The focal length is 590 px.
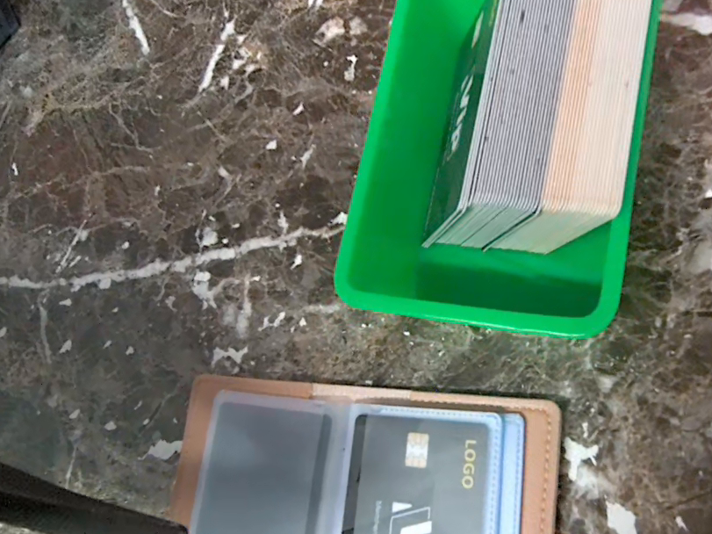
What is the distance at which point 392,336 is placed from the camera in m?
0.235

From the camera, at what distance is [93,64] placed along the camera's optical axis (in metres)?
0.394

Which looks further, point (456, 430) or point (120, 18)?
point (120, 18)

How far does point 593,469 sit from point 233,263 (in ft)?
0.603

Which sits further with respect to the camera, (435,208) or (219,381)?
(219,381)

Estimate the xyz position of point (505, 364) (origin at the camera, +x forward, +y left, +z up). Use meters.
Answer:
(0.207, -0.055, -0.034)

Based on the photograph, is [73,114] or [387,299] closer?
[387,299]

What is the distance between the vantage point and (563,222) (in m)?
0.174

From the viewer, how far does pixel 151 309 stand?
31.1 cm

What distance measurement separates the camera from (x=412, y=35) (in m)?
0.224

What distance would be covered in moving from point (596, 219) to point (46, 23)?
395 mm

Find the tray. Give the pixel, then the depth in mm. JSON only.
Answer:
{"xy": [375, 176], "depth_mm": 213}

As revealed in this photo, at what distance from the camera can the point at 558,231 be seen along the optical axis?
18.1 centimetres

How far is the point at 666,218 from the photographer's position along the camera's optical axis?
0.190 meters

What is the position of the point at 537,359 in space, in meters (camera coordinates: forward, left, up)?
(0.201, -0.065, -0.031)

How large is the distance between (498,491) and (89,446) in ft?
0.685

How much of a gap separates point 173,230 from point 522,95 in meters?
0.197

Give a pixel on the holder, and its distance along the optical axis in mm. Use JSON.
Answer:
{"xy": [535, 495], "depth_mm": 181}

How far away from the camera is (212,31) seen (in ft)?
1.136
